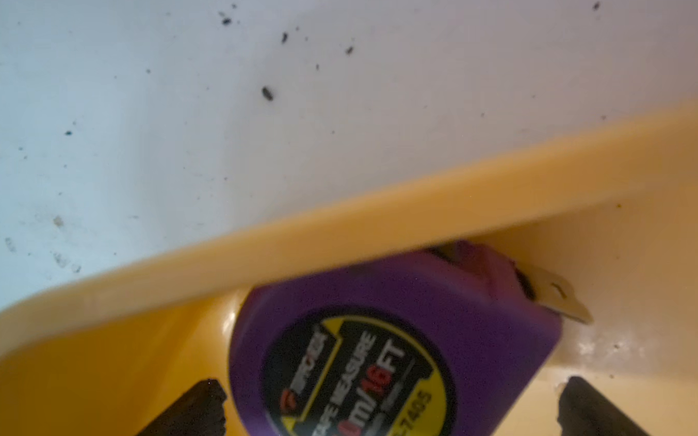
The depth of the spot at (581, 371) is 3.9 inches.
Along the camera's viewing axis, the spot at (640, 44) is 2.8 inches out.
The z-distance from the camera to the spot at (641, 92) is 3.0 inches.
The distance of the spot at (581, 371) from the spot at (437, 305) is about 2.5 inches.
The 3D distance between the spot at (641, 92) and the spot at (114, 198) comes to 6.4 inches.
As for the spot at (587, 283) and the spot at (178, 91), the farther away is the spot at (178, 91).
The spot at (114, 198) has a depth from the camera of 5.1 inches.
